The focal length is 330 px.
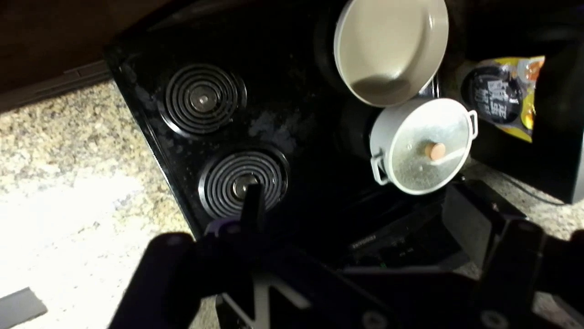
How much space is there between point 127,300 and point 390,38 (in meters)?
0.78

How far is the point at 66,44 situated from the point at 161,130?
72.8 cm

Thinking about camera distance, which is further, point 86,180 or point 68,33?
point 68,33

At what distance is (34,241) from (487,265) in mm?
871

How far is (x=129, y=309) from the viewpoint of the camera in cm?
8.0

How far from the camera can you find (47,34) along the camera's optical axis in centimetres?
106.1

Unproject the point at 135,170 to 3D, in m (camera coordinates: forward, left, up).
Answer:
(0.711, 0.337, -0.012)

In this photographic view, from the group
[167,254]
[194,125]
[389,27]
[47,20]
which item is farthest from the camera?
[47,20]

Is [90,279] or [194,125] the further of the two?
[90,279]

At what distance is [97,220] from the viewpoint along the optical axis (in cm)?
72.8

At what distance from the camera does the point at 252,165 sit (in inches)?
29.04

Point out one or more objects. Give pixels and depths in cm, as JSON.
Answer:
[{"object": "stove", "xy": [292, 82], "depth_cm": 70.7}]

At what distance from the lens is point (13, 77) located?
1.08m

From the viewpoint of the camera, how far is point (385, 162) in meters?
0.77

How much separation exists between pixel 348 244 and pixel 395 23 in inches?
22.54

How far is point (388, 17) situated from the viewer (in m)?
0.72

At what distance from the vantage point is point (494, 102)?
87.5cm

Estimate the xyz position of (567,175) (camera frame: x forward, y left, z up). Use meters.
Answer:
(0.785, -0.640, -0.024)
